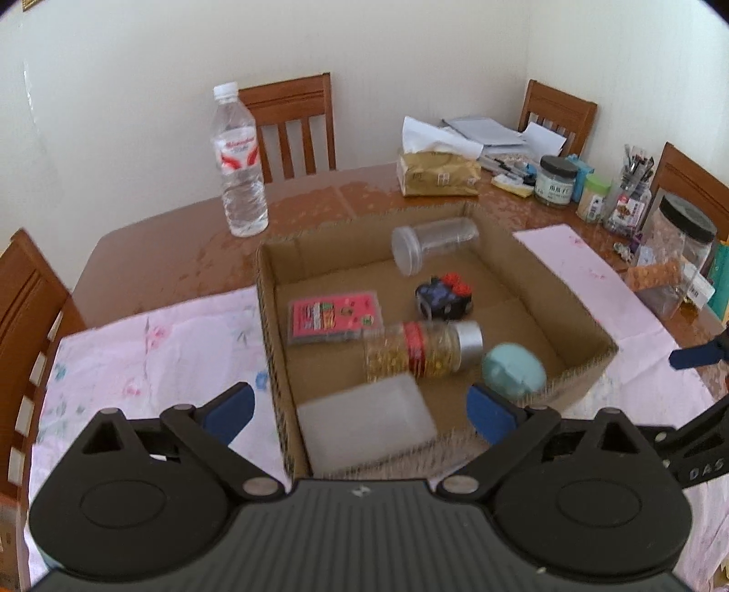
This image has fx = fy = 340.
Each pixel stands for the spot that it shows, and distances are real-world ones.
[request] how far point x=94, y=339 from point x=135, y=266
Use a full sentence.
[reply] Measured point to point, point x=94, y=339 and point x=135, y=266 are 0.153 m apart.
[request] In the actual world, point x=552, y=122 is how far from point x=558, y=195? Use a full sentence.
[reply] A straight line from point x=552, y=122 to point x=558, y=195 would be 0.952 m long.
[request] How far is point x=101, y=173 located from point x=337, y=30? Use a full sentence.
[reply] From point x=101, y=173 to point x=337, y=30 it is 0.997 m.
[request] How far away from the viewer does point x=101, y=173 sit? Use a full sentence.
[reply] As far as I can tell, point x=101, y=173 is 0.912 m from the camera.
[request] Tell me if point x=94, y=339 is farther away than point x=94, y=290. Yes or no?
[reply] No
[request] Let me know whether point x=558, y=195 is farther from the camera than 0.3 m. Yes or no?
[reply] Yes
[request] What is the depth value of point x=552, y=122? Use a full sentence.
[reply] In this image, the depth of point x=552, y=122 is roughly 1.099 m.
